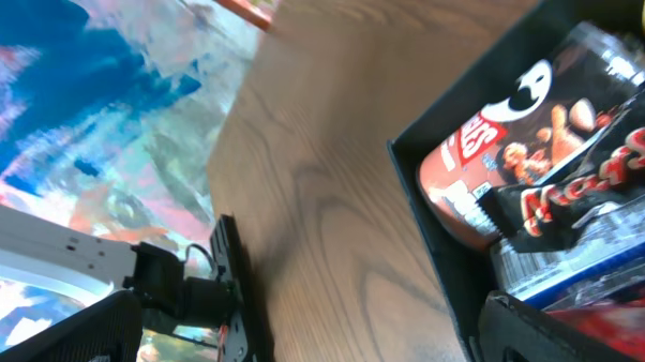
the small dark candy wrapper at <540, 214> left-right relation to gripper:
right
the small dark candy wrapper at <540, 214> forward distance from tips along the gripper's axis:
4.4 centimeters
